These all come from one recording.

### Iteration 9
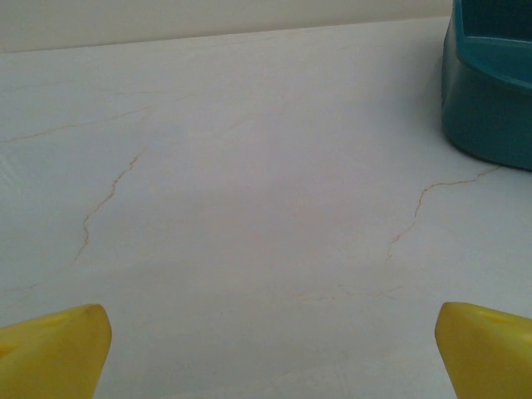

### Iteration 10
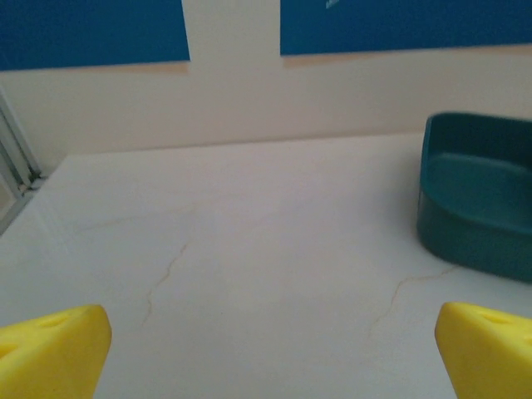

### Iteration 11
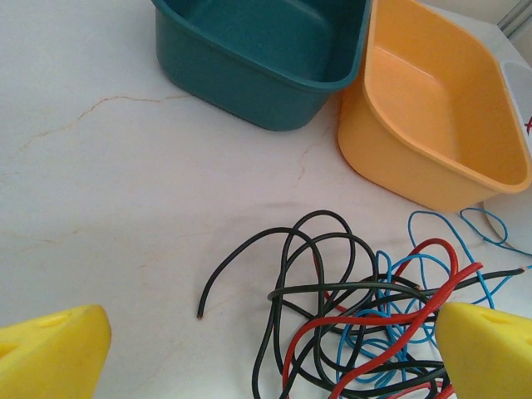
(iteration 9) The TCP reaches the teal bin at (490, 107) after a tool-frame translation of 0.138 m right, 0.036 m up and 0.139 m forward.
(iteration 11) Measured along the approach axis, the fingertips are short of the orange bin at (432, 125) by 0.299 m.
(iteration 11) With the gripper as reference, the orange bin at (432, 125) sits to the right.
